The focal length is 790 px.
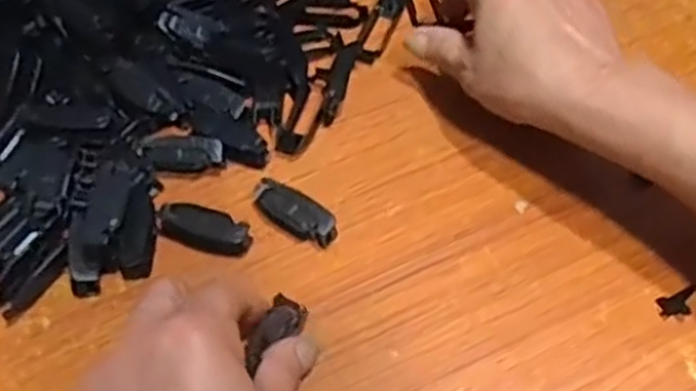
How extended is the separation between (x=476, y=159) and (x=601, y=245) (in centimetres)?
8.6

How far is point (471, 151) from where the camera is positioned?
0.454 metres

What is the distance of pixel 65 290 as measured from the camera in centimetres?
41.7

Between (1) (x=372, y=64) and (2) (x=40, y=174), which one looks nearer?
(2) (x=40, y=174)

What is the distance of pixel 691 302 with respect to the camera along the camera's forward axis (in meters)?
0.389

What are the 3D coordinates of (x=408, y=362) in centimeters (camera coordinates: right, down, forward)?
(3.0, 8.3, 38.5)

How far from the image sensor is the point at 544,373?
14.85 inches

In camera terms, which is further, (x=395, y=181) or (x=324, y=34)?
(x=324, y=34)

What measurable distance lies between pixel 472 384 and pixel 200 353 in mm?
138

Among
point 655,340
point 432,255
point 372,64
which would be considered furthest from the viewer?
point 372,64

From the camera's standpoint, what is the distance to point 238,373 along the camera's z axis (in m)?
0.321

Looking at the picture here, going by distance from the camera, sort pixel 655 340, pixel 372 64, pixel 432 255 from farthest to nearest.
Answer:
pixel 372 64 → pixel 432 255 → pixel 655 340

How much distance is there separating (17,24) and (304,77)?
15.8 centimetres

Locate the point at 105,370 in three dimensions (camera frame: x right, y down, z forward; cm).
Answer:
(-9.6, 7.0, 31.7)

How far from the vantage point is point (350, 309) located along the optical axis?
1.316ft

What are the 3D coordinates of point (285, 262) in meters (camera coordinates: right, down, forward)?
(-0.032, 0.036, 0.421)

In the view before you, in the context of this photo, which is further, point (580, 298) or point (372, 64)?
point (372, 64)

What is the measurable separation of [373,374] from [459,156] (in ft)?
0.459

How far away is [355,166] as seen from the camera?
17.75 inches

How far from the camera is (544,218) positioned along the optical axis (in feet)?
1.396

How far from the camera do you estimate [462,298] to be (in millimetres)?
401

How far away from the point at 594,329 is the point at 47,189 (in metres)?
0.287

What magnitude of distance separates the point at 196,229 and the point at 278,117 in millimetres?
89
